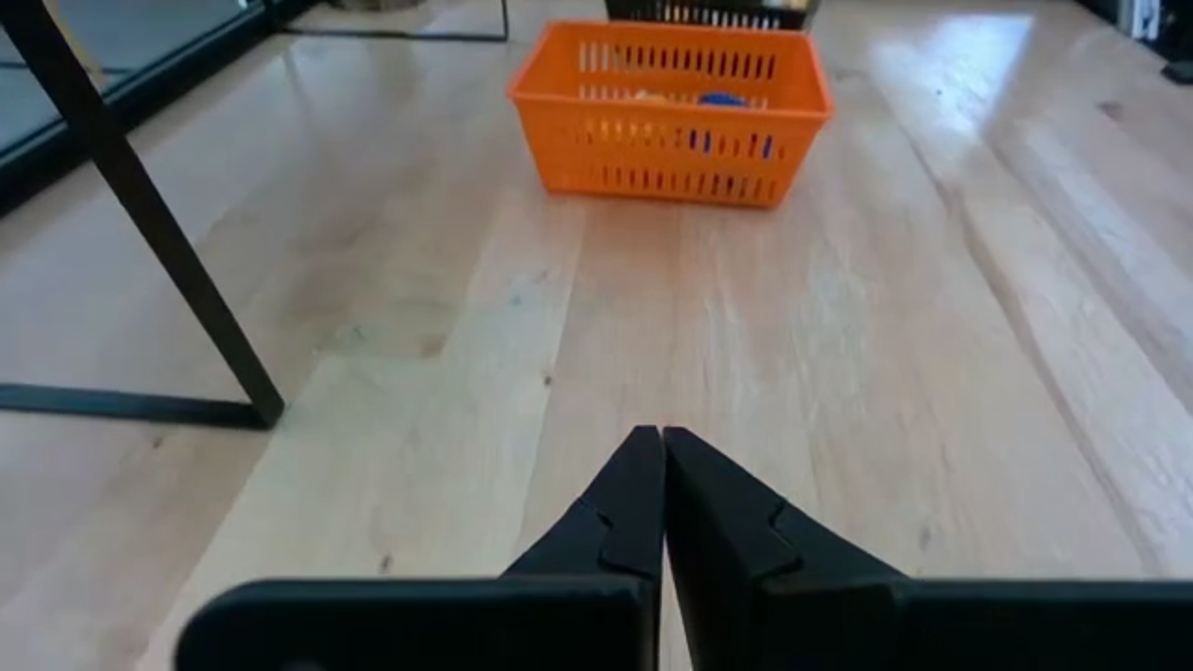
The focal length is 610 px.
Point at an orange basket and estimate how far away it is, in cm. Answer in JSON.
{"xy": [660, 146], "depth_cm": 29.8}
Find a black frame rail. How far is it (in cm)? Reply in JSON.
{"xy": [43, 47], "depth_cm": 13.1}
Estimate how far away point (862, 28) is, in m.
0.542
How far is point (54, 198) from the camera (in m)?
0.336
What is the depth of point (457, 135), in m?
0.390
